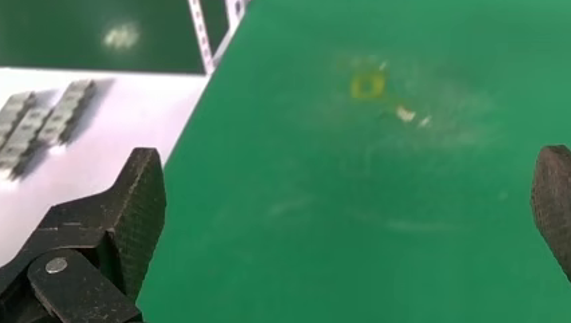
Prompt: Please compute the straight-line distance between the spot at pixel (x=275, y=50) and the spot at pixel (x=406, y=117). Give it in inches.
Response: roughly 7.1 in

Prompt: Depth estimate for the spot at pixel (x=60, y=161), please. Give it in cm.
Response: roughly 76.1 cm

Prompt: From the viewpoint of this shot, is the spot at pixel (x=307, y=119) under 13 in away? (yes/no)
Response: no

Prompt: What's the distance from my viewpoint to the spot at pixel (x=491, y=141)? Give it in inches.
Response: roughly 21.1 in

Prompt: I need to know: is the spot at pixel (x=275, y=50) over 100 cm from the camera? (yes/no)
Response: no

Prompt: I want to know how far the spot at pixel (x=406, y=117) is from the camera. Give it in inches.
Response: roughly 22.2 in

